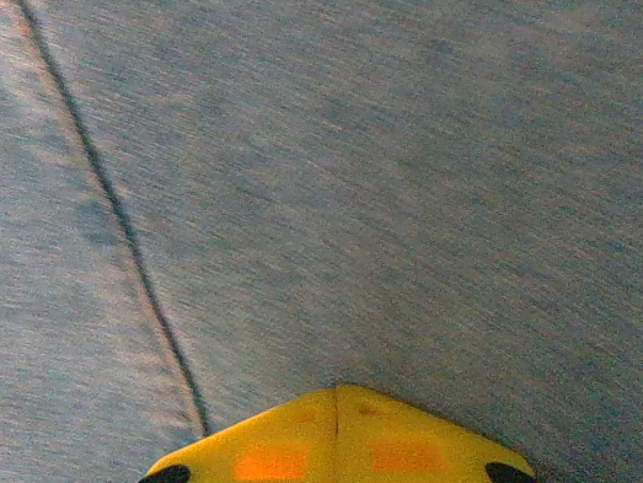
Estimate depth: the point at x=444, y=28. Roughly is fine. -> about 65 millimeters
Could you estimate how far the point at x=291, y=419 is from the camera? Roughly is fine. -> about 78 millimeters
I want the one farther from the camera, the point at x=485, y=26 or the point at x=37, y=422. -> the point at x=37, y=422
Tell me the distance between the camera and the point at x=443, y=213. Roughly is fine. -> about 75 millimeters
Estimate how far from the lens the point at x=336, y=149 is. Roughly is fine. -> about 78 millimeters
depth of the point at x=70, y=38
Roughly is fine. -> about 90 millimeters
